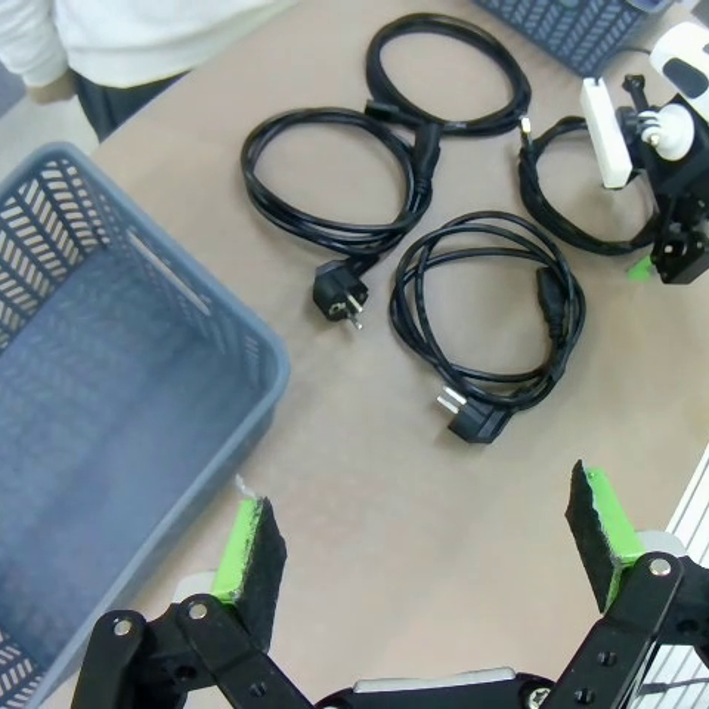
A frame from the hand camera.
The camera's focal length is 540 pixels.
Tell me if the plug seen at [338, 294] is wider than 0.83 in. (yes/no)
yes
